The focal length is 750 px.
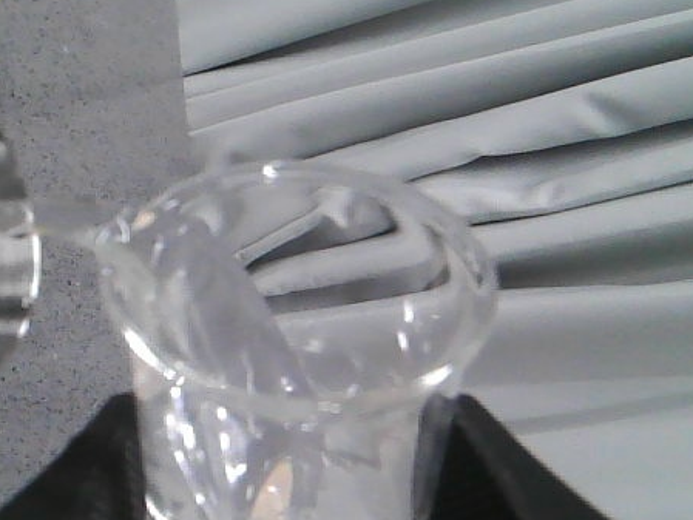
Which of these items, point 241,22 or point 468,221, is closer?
point 468,221

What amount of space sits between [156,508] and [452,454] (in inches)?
1.59

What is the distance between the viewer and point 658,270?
2.008 ft

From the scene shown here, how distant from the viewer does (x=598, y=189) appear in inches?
23.35

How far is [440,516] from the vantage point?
0.111 meters

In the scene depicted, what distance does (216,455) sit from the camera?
78 mm

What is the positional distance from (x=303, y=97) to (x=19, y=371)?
35.6 cm

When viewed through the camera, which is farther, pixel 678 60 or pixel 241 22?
pixel 241 22

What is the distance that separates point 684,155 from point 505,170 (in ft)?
0.423

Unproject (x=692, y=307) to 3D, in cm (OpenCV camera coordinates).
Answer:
(25.5, 3.5, 58.2)

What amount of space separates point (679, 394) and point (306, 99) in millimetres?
387

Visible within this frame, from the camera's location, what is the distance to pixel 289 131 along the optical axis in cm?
66.0

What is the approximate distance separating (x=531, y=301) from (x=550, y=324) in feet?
0.074

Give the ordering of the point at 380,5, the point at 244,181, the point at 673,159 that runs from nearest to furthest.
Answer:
the point at 244,181, the point at 673,159, the point at 380,5

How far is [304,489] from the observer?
7.9 cm

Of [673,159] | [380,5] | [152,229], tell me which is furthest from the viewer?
[380,5]

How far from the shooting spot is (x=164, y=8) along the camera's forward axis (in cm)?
67.7

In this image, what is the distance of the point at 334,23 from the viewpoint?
2.234ft

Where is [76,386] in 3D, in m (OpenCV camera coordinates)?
(-0.166, 0.078, 0.459)

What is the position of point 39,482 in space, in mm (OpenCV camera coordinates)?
(-35, 26, 86)

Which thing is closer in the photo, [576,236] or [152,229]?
[152,229]

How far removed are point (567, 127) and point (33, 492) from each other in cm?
57.4

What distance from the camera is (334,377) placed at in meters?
0.118
